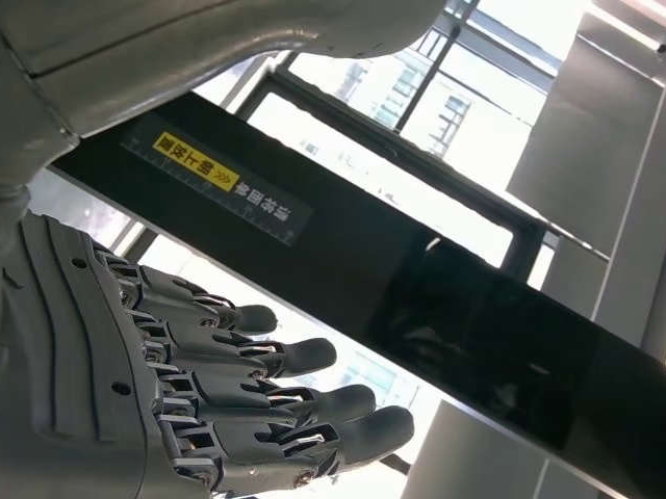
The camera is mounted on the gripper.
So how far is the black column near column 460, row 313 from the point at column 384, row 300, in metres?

Roughly 0.076 metres.

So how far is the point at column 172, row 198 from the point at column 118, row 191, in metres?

Roughly 0.053 metres.

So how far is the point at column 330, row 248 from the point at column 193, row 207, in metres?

Roughly 0.141 metres.

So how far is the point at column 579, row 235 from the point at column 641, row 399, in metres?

Roughly 2.124 metres.

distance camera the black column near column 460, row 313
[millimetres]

Roughly 444 millimetres.

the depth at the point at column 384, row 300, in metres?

Roughly 0.439 metres.

